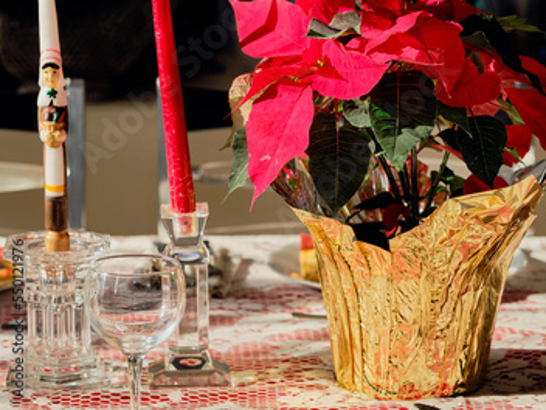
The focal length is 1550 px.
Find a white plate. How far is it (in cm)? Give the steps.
Position in the image: (292, 264)
Edge pixels: (267, 264), (525, 264)
Size in pixels = 525 - 267 = 258 px
Actual size ≈ 27.4 cm
Depth = focal length · actual size / size in pixels = 1550 · 27.4 / 258 = 164.6 cm
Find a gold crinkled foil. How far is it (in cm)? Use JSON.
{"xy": [422, 294], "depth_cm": 121.9}
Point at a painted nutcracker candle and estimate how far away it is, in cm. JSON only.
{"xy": [53, 121], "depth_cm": 126.5}
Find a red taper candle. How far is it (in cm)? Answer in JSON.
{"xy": [169, 84], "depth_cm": 127.4}
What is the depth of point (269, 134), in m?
1.170
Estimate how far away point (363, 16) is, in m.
1.176
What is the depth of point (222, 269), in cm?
160.3
